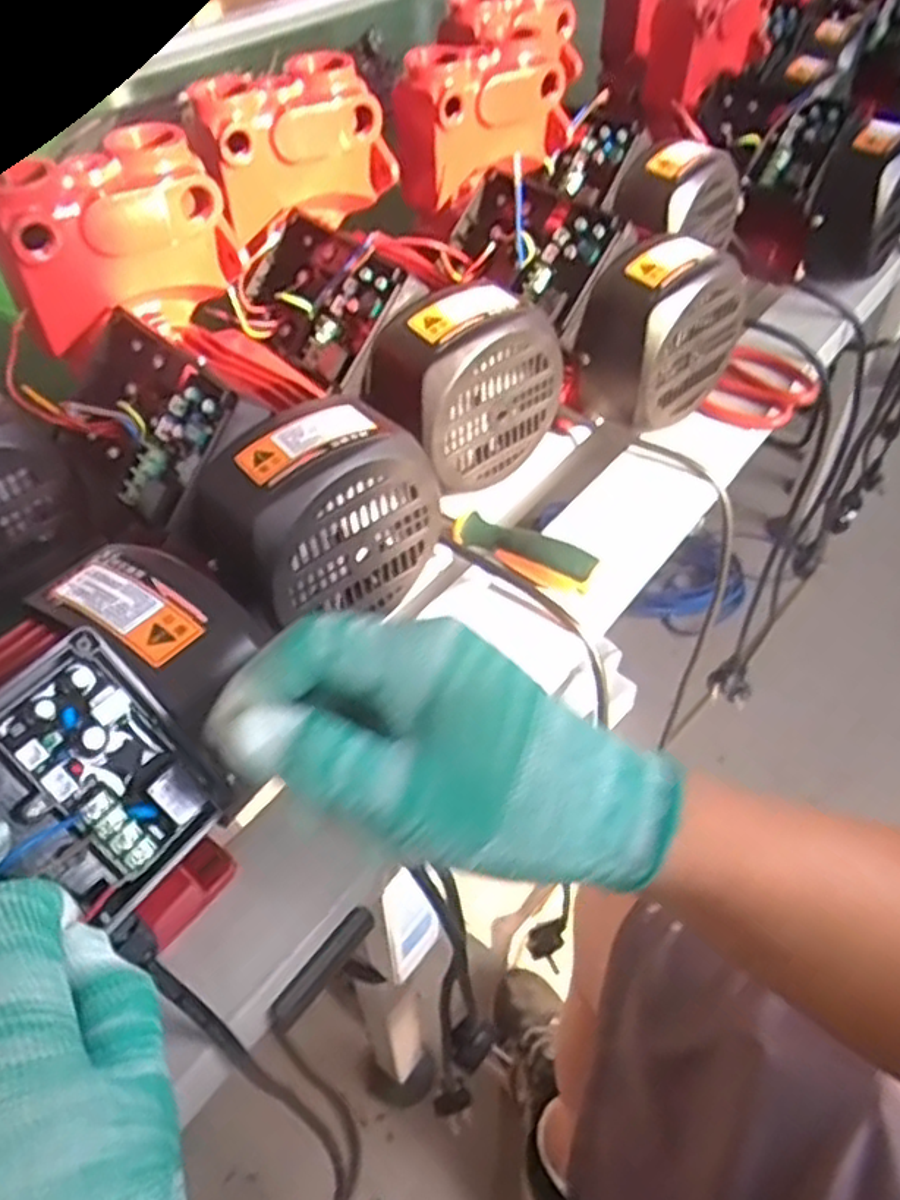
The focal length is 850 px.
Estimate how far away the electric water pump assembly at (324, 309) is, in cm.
53.9
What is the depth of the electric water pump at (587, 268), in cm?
59.4
